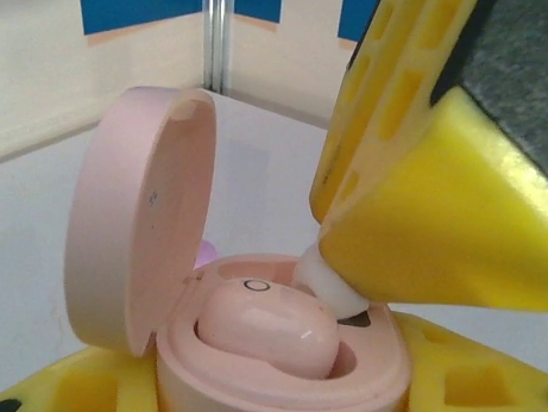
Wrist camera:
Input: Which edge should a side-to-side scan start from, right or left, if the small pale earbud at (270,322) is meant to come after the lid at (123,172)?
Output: left
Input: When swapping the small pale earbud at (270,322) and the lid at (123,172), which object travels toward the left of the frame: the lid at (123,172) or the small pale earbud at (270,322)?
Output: the small pale earbud
